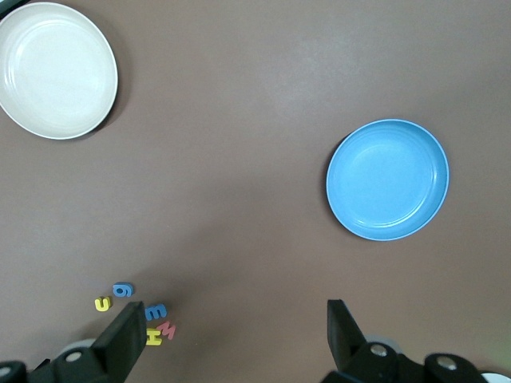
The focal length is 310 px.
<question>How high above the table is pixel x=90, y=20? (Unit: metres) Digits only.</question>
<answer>0.025</answer>
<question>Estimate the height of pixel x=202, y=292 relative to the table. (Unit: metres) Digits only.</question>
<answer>0.000</answer>
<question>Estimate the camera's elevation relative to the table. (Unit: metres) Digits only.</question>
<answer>0.514</answer>
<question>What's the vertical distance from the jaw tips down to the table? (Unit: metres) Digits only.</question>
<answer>0.364</answer>
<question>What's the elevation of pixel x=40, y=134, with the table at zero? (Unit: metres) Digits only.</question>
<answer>0.019</answer>
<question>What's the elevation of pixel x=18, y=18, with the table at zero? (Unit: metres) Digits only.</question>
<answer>0.016</answer>
